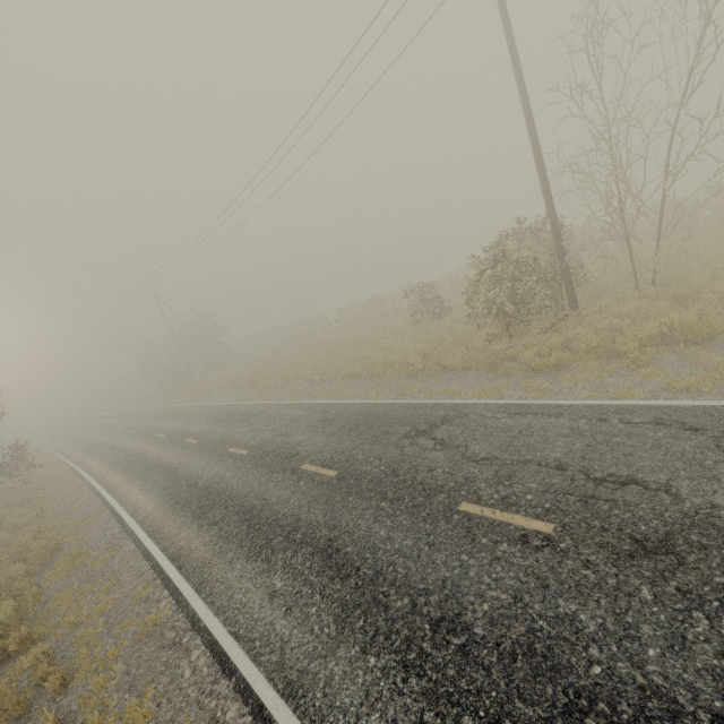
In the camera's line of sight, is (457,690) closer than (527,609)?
Yes

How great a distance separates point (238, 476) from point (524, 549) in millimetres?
8520

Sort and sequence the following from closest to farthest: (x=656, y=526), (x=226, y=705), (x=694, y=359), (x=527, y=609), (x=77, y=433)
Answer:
1. (x=527, y=609)
2. (x=656, y=526)
3. (x=226, y=705)
4. (x=694, y=359)
5. (x=77, y=433)

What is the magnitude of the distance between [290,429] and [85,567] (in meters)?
6.78

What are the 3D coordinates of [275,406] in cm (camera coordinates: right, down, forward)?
(-400, 207, 1675)

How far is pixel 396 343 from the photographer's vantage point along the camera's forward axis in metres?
18.2

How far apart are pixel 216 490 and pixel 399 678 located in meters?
8.10

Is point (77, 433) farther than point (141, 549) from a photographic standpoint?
Yes

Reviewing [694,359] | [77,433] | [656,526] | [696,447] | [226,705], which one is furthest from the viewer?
[77,433]

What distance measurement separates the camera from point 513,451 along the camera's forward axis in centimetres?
696

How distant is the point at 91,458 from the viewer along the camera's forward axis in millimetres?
22406

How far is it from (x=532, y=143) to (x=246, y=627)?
14.5 metres

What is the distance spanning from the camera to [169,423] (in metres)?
22.4

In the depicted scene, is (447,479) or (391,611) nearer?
(391,611)

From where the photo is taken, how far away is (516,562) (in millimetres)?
4820

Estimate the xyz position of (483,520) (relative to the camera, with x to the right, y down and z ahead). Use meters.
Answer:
(1.91, 2.49, 5.68)

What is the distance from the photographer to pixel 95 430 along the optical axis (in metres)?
32.7

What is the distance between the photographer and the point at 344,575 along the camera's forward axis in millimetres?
5840

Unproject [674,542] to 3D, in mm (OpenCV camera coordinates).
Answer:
(3679, 2122, 4258)

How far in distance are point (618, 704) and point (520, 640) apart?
0.92 meters

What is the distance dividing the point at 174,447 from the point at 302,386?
6.57 m

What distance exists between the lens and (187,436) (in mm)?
17812
